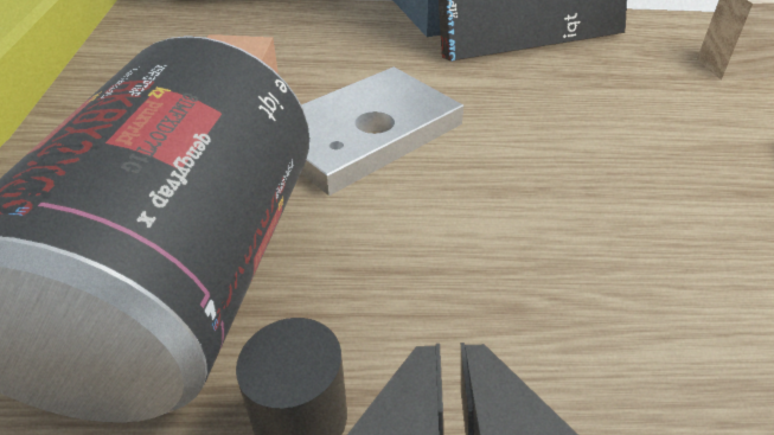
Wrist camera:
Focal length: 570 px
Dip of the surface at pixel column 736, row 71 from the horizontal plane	90°
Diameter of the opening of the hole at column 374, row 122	1.9 centimetres
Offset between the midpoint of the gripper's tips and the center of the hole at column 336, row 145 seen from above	14.3 centimetres
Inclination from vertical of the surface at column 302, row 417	0°
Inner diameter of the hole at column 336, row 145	0.7 centimetres
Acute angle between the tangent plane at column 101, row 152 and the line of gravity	83°
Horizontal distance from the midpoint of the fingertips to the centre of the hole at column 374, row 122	15.8 centimetres
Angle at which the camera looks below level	43°
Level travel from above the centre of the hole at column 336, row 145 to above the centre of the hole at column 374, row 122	2.6 centimetres
